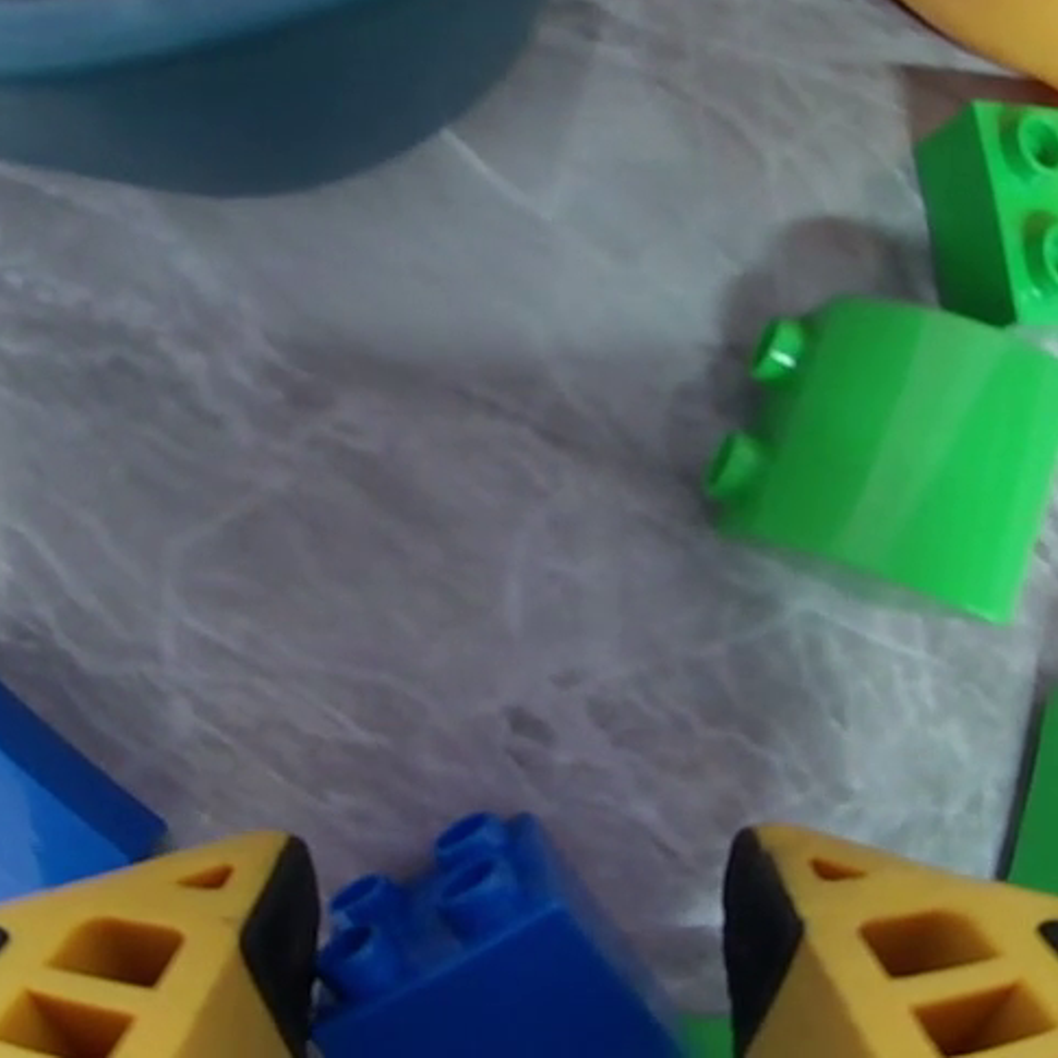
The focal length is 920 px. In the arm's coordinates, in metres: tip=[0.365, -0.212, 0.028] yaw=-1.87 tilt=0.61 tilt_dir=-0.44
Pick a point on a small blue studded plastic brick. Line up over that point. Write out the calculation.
Small blue studded plastic brick: pixel (476, 932)
Where the gripper would land: (548, 866)
Gap right in the picture ≈ -0.008 m
Gap up in the picture ≈ -0.004 m
Picture right, in the arm's axes = (cos(yaw), sin(yaw)) = (cos(-1.87), sin(-1.87)) = (-0.295, -0.956)
Picture up, in the arm's axes = (-sin(yaw), cos(yaw)) = (0.956, -0.295)
Move = gap right × picture right + gap up × picture up = -0.008 × (-0.295, -0.956) + (-0.004) × (0.956, -0.295) = (-0.001, 0.009) m
Target = tip + move = (0.365, -0.212) + (-0.001, 0.009) = (0.364, -0.203) m
Distance to move = √((-0.001)² + 0.009²) = 0.009 m
Lined up already (within 0.02 m)? 0.009 < 0.02, so yes
